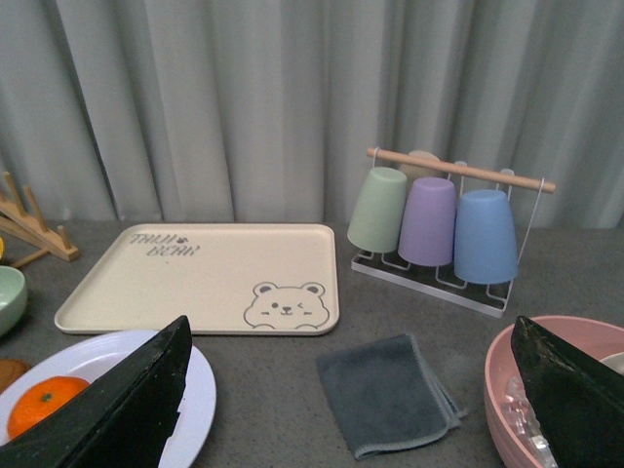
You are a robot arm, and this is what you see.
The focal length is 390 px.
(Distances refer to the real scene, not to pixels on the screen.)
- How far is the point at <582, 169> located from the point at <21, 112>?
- 98.5 cm.
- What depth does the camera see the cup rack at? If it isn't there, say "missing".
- 57.7 cm.
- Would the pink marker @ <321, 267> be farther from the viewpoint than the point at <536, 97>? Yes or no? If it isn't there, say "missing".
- missing
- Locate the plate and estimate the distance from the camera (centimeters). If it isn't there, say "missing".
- <195, 390>, 39.5 cm
